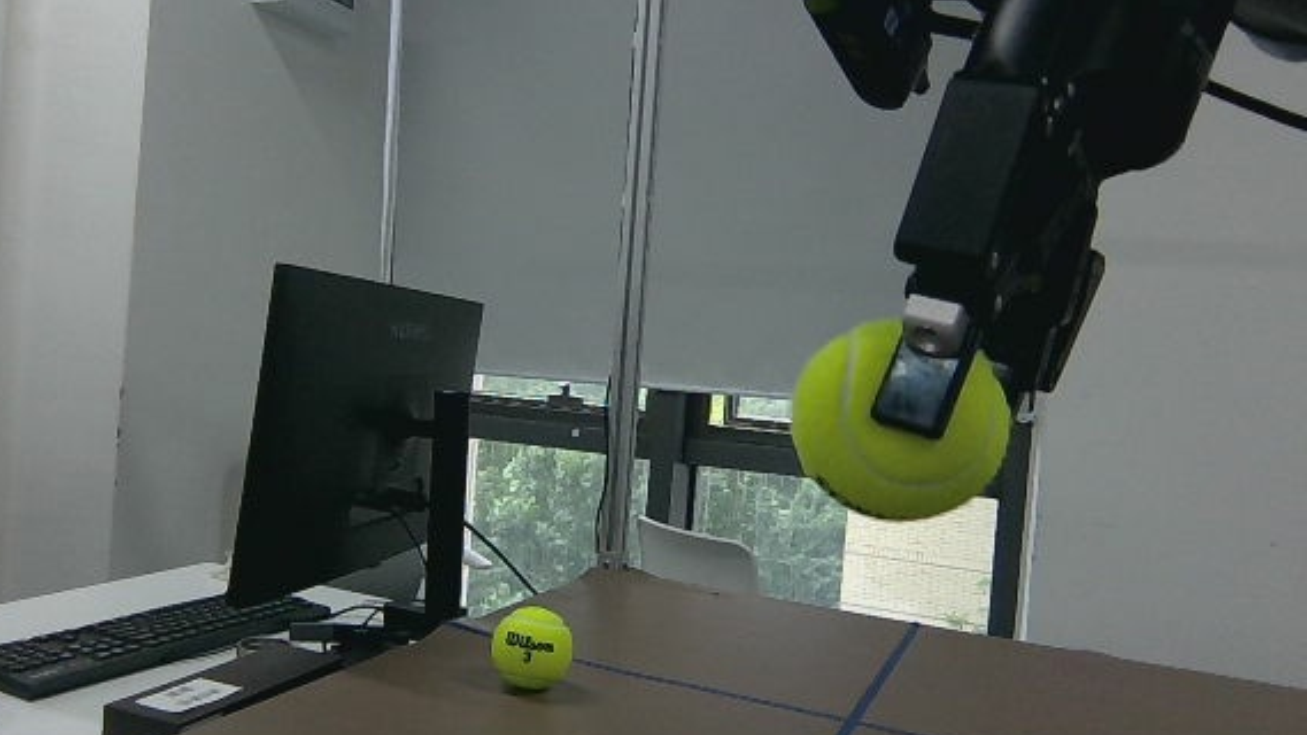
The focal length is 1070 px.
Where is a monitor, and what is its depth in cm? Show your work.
Pixel: (359, 430)
Opposite edges: (347, 576), (385, 284)
Apparent size = sqrt((385 - 347)^2 + (576 - 284)^2) = 294 px
True size ≈ 31.4 cm
Distance from the camera = focal length * true size / apparent size = 1070 * 31.4 / 294 = 114.3 cm
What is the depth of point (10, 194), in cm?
235.5
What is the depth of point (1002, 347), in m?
0.416
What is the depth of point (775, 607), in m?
1.253
